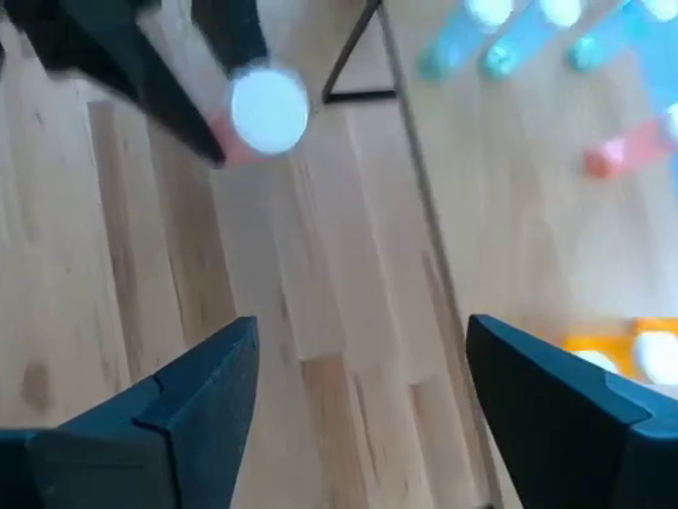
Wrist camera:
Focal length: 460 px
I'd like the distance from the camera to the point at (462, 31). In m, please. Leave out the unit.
0.251
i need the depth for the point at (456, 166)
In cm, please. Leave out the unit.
28.8
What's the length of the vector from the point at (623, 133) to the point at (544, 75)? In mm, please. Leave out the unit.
72
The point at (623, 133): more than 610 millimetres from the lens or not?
no
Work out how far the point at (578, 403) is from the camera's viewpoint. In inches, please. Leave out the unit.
2.7
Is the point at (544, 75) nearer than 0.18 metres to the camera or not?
no
